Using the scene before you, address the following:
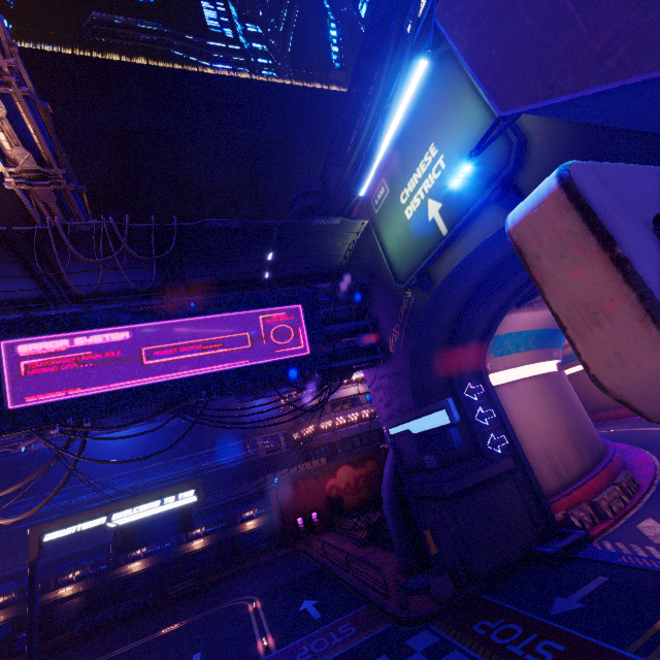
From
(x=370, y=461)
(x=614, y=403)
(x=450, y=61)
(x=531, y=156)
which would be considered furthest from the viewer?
(x=614, y=403)

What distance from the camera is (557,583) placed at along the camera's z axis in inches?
495

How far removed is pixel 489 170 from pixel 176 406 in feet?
50.9

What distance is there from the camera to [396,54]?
116ft

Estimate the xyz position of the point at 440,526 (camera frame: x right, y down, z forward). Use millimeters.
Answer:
(5365, 9506, 15969)

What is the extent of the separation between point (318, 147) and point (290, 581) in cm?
7984

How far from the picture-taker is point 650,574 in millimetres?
11367

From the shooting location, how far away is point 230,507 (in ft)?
109

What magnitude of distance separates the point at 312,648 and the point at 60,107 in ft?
260

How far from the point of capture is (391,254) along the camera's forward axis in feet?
52.7

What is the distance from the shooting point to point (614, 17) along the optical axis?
148 inches

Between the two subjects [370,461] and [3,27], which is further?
[370,461]

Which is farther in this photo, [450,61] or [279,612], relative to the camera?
[279,612]

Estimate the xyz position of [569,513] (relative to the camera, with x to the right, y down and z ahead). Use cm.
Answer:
(1165, 889, 1603)

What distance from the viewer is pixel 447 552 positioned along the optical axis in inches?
623

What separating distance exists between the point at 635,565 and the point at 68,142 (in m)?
87.0

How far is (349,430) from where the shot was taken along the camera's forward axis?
3947 cm

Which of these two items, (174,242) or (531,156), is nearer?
(531,156)

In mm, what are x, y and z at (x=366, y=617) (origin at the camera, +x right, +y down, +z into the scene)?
(1605, 12592, 14469)

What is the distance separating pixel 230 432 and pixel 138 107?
195ft

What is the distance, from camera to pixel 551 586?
41.0 ft

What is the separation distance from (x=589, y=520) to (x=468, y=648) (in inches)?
384

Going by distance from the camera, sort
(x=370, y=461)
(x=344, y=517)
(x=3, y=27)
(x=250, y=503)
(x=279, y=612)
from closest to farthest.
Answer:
(x=3, y=27) → (x=279, y=612) → (x=344, y=517) → (x=250, y=503) → (x=370, y=461)
